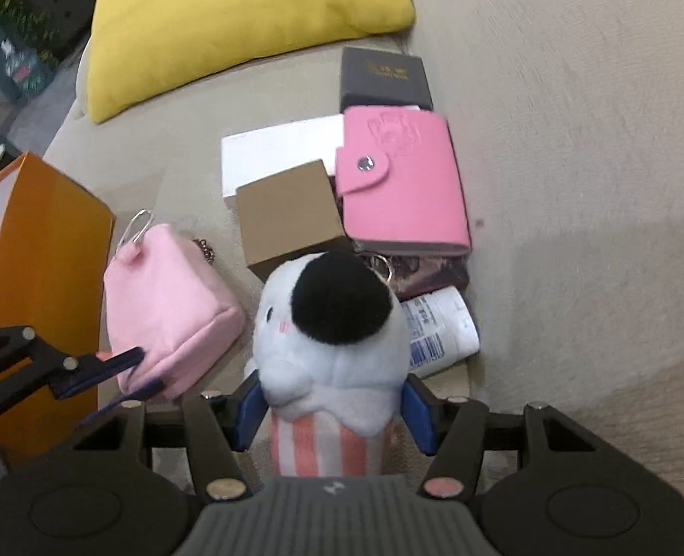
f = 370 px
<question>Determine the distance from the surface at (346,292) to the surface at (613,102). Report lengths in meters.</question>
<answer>0.111</answer>
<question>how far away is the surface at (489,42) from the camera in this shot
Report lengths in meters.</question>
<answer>0.162</answer>
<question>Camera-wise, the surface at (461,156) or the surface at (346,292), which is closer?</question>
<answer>surface at (346,292)</answer>
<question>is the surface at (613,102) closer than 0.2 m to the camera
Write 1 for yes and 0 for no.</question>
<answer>1</answer>
